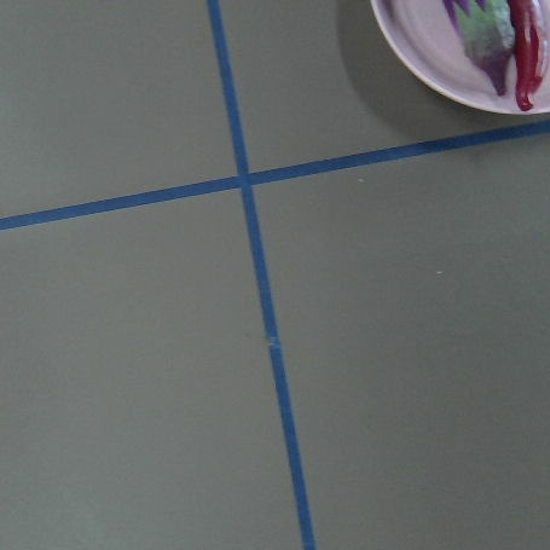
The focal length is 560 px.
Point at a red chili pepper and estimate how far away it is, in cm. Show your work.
Pixel: (530, 29)
Edges: (515, 55), (546, 53)
Span in the image = √((546 − 515)² + (55 − 53)²) = 31 px
Physical span ≈ 2.3 cm
Depth = focal length × physical span ÷ span in the image = 560 × 2.3 ÷ 31 = 41.5 cm
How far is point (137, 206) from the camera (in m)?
0.478
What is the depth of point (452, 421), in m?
0.447
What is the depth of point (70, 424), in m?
0.481
